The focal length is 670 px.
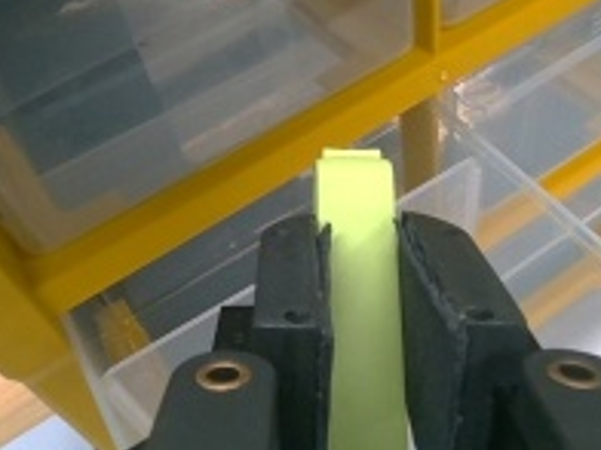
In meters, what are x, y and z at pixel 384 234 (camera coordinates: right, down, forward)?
(0.012, 0.001, 0.092)

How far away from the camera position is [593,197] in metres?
0.284

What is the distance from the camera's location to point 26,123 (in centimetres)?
13.4

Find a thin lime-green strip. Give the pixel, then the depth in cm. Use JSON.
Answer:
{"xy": [363, 371], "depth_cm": 8.6}

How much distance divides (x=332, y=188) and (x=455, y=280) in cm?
2.1

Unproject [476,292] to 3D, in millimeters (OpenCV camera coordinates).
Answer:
(21, 8, 80)

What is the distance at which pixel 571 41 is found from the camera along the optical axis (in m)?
0.206

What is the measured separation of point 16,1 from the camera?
11.8 centimetres

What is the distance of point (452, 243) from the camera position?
9.3cm

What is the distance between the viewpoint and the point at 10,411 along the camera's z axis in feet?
1.296

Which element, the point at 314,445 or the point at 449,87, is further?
the point at 449,87

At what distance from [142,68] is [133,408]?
0.082 meters

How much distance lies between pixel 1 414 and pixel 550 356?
39.6cm

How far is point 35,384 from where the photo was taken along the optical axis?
0.165 meters

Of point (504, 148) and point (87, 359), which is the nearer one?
point (87, 359)

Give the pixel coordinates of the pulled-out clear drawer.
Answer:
(559, 286)

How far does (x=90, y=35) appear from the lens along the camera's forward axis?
13.0cm

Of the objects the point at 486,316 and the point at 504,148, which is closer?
the point at 486,316

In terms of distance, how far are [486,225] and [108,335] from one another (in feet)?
0.360
